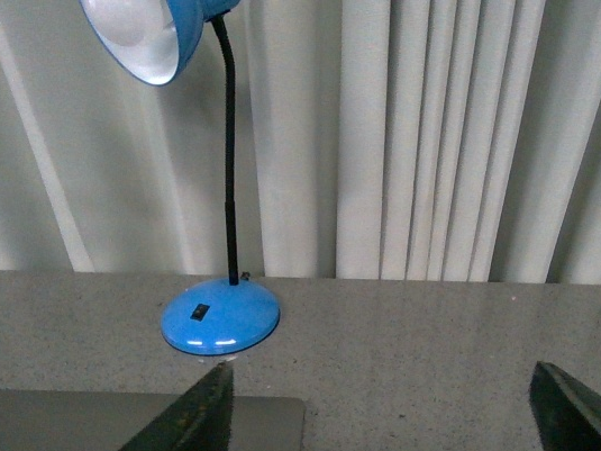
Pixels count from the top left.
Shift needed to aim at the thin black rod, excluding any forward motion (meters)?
left by 0.123 meters / up by 0.067 meters
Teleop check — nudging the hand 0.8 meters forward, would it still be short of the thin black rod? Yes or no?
no
